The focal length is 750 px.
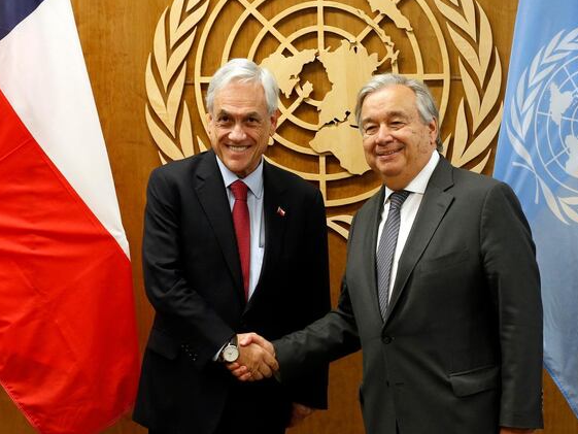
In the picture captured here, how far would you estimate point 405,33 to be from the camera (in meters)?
2.68

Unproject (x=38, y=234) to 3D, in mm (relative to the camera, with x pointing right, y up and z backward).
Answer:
(-753, -53, -2299)

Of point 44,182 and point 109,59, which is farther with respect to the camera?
point 109,59

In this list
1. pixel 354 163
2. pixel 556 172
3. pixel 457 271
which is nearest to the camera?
pixel 457 271

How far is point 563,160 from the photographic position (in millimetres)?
2228

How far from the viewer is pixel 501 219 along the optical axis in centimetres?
171

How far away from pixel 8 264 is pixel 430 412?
132cm

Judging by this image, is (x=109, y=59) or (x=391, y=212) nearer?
(x=391, y=212)

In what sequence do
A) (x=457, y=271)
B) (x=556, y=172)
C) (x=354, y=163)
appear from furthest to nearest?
(x=354, y=163)
(x=556, y=172)
(x=457, y=271)

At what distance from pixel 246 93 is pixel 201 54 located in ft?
2.13

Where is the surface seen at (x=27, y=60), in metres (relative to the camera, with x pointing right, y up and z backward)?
(-0.79, 0.48, -2.32)

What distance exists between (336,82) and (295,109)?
17 centimetres

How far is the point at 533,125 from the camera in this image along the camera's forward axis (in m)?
2.25

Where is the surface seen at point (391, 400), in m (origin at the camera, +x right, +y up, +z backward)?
(0.24, -0.44, -1.80)

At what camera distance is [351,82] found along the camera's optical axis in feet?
8.70

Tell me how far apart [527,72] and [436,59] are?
48cm

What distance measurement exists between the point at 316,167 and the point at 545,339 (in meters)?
0.98

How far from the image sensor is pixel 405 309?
1.76m

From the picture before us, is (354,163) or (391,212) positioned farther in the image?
(354,163)

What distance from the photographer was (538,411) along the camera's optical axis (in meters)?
1.68

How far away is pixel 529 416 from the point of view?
1664mm

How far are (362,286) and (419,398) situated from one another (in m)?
0.31

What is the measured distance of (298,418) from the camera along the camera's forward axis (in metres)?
2.22
